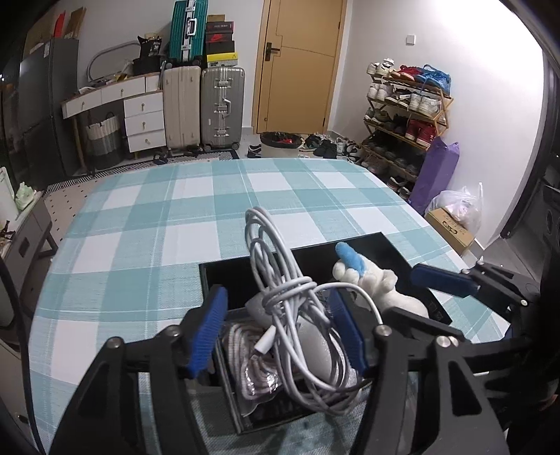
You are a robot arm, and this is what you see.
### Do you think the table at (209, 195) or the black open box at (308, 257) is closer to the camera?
the black open box

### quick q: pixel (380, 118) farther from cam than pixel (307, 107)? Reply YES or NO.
NO

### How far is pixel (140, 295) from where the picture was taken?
approximately 0.193 m

